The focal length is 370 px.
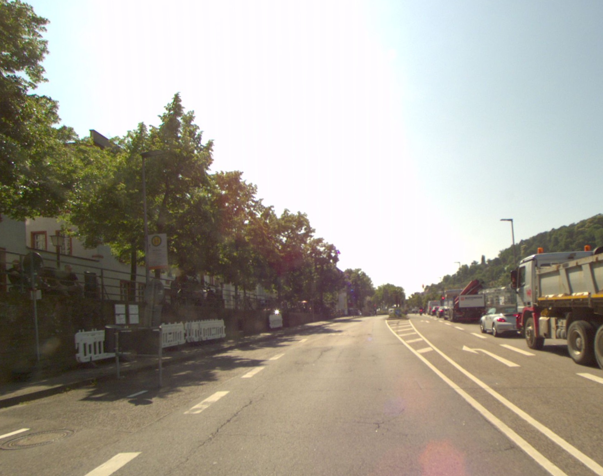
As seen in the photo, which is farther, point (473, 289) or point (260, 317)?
point (473, 289)

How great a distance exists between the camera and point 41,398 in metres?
7.87

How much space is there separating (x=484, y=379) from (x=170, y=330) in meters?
11.5

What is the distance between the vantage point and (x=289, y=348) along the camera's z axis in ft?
52.0

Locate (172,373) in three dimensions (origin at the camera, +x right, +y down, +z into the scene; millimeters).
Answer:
(-3590, 3853, 10740)

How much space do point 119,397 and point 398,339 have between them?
42.3 ft

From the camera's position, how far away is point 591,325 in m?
8.05

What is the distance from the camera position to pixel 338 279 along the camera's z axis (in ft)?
148

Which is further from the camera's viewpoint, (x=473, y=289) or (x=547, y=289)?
(x=473, y=289)

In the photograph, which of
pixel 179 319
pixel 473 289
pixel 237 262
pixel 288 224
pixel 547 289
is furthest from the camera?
pixel 288 224

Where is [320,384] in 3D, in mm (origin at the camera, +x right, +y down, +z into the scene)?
(405, 3160, 7705)

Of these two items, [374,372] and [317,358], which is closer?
[374,372]

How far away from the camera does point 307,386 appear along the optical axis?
7643 mm

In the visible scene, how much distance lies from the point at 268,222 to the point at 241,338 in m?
12.6

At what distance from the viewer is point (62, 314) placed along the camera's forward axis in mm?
11053

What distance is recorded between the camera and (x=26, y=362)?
985cm

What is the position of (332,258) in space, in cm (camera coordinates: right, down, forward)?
(416, 250, 4685)

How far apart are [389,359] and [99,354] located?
8.81 m

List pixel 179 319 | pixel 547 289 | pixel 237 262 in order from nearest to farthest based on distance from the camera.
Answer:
pixel 547 289 → pixel 179 319 → pixel 237 262

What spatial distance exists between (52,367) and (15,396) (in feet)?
7.32

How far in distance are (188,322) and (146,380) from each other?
6639 mm

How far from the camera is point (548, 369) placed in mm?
8105

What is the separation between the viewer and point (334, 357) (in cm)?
1211
